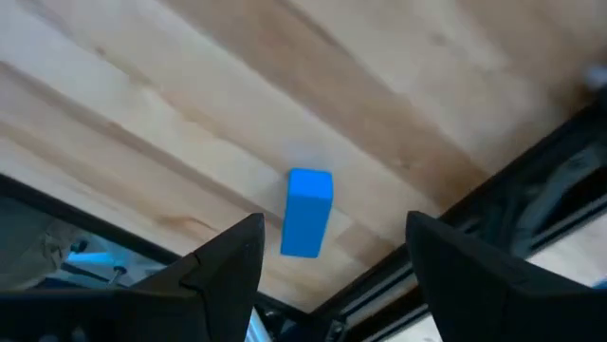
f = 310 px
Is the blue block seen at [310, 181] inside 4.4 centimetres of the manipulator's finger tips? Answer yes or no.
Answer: No.
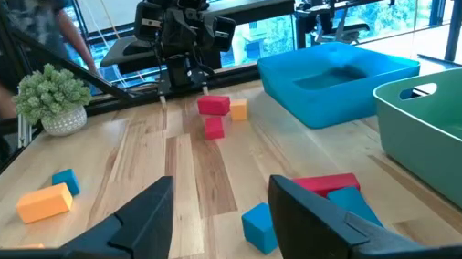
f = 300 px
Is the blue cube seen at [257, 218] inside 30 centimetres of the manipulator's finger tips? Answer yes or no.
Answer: Yes.
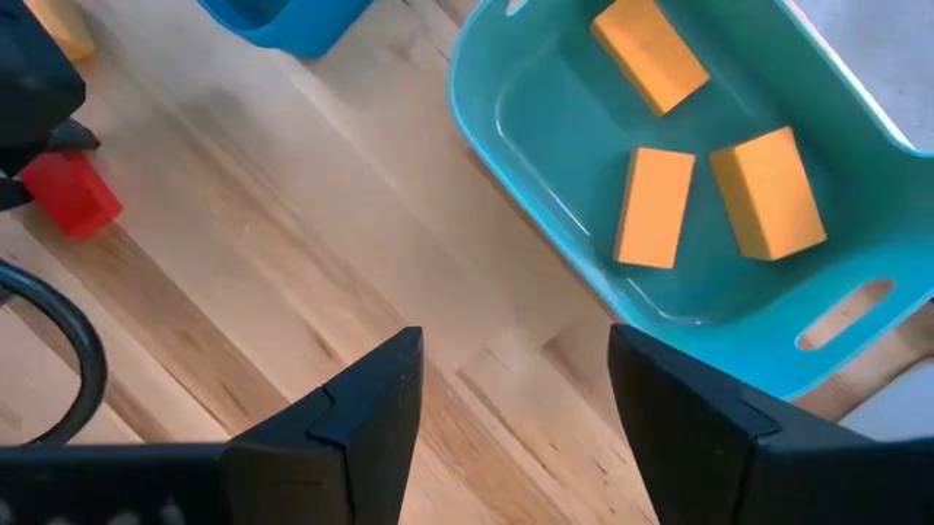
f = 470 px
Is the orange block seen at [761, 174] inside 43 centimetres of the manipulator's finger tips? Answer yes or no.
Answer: Yes.
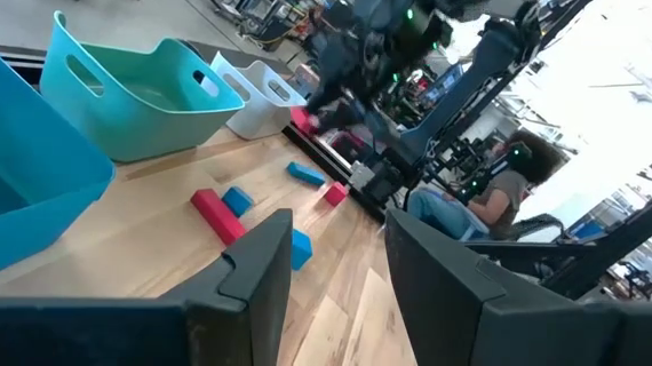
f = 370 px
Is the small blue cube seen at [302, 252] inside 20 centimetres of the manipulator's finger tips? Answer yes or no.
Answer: No.
